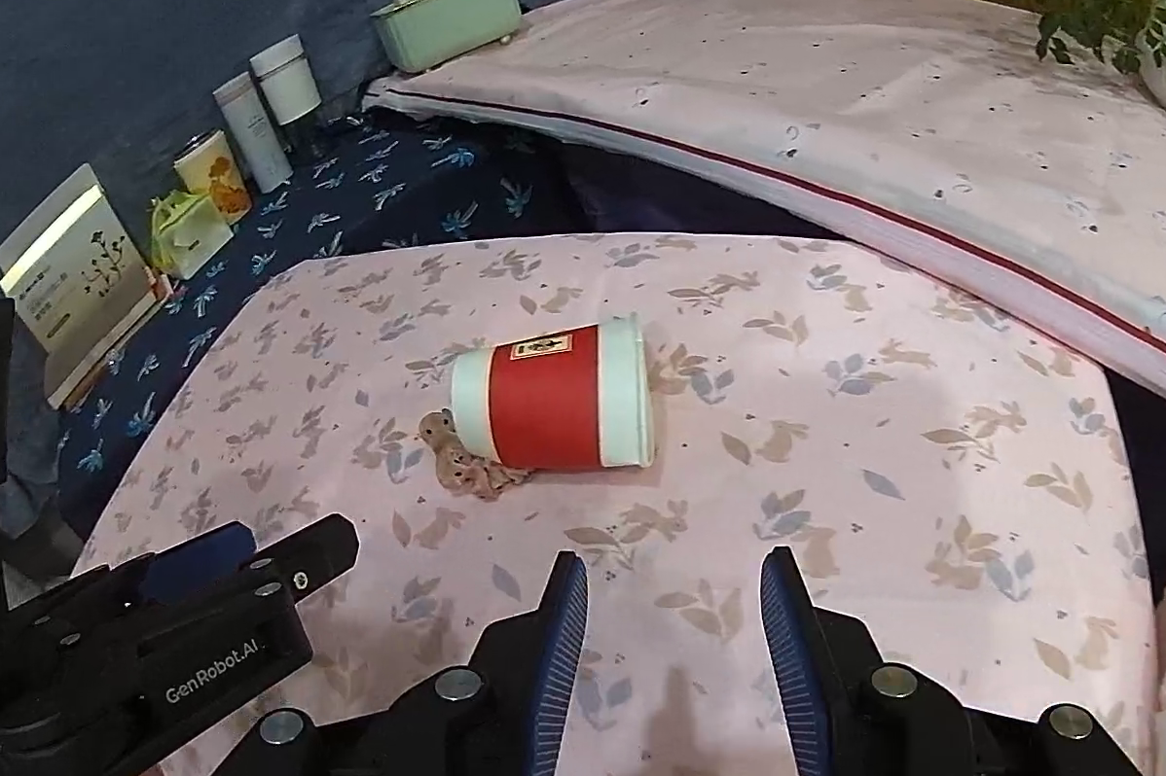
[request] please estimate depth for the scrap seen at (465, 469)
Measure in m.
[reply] approx. 0.269 m
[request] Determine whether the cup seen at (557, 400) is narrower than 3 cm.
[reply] no
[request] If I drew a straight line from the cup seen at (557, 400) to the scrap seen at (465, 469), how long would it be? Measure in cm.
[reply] approx. 6.1 cm
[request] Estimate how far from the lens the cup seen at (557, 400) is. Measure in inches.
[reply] approx. 9.8 in
